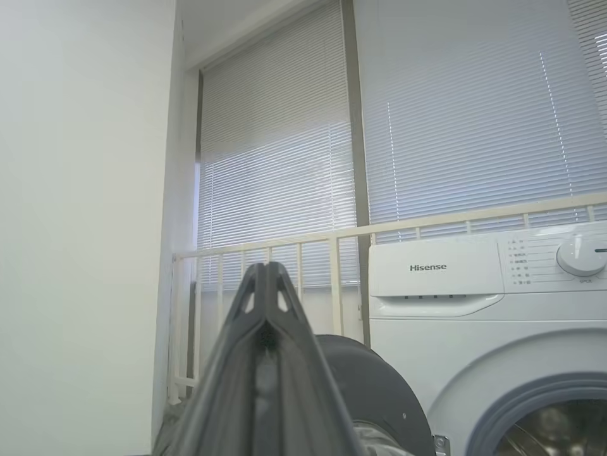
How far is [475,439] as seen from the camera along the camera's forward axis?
1.563 feet

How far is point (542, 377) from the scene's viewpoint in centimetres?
45.3

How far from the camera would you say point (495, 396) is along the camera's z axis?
0.475 meters

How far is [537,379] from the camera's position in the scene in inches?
17.95

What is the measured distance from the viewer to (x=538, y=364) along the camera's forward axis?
1.506 feet

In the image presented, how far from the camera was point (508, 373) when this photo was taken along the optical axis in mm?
473

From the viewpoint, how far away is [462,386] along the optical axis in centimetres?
49.7

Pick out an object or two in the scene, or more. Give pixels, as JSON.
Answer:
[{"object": "machine", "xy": [493, 316]}, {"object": "white wall", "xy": [6, 221]}, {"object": "pale railing", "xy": [303, 244]}]
